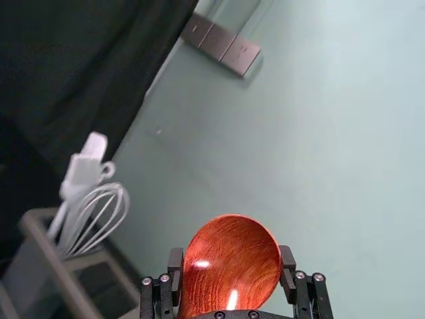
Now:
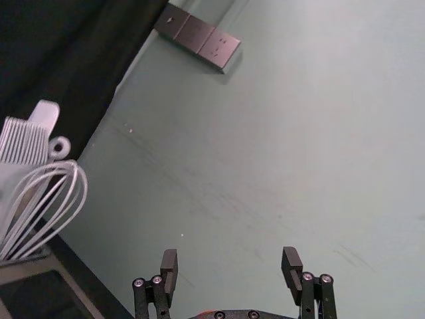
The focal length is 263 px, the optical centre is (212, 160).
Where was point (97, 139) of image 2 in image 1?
[130, 139]
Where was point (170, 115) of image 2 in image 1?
[195, 118]
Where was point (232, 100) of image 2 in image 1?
[252, 104]
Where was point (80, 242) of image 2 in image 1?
[117, 231]
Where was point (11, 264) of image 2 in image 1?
[76, 257]
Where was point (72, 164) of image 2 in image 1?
[116, 186]
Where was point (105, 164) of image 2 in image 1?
[137, 162]
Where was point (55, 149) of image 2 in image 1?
[104, 170]
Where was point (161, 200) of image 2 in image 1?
[187, 196]
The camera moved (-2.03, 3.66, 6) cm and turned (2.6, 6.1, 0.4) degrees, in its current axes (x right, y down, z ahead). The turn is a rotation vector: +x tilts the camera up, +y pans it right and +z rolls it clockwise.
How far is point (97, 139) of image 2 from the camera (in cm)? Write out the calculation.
Same point in image 1: (130, 139)
Lens distortion: small
Corrected for the turn = (130, 139) rotated by (-2.6, -6.1, -0.4) degrees = (98, 151)
Disparity in y = 151 − 139 = 12 px
Pixels from centre = 151 − 160 = -9 px
Depth = (focal length × move down − pixels from centre × move ahead) ÷ disparity = (263 × 3.66 − (-9) × 6) ÷ 12 = (962.58 − (-54)) ÷ 12 = 1016.58 ÷ 12 = 84.7 cm
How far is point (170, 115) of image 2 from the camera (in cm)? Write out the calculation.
Same point in image 1: (195, 118)
Lens distortion: small
Corrected for the turn = (195, 118) rotated by (-2.6, -6.1, -0.4) degrees = (167, 130)
Disparity in y = 130 − 115 = 15 px
Pixels from centre = 130 − 160 = -30 px
Depth = (focal length × move down − pixels from centre × move ahead) ÷ disparity = (263 × 3.66 − (-30) × 6) ÷ 15 = (962.58 − (-180)) ÷ 15 = 1142.58 ÷ 15 = 76.2 cm
